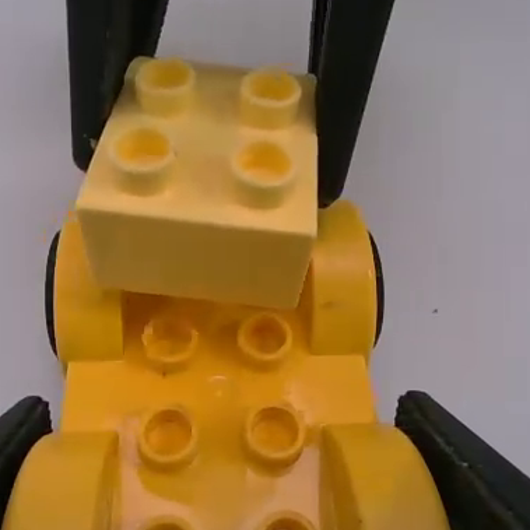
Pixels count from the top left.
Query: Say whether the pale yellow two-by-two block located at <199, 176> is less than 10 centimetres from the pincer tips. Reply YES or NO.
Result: YES
